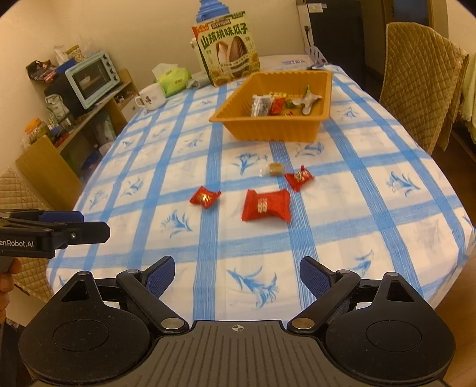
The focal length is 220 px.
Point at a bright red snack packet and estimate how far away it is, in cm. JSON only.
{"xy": [260, 206], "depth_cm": 28.5}
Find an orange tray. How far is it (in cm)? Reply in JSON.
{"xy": [298, 126], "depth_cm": 34.7}
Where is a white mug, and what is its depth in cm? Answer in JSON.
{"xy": [151, 97], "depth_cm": 68.6}
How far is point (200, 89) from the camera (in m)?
0.736
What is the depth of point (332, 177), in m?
0.313
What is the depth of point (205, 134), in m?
0.489
